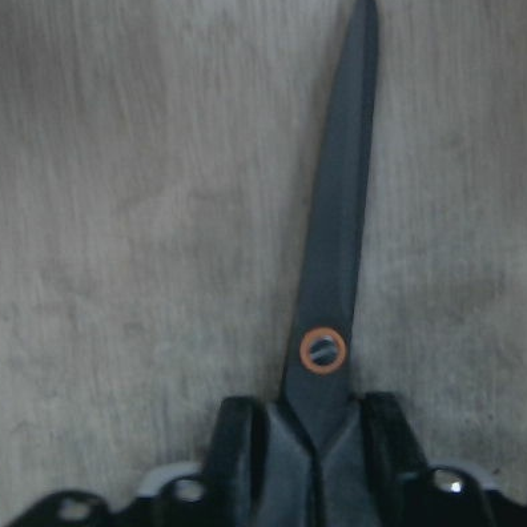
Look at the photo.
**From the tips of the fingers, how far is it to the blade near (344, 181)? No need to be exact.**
About 7 cm.

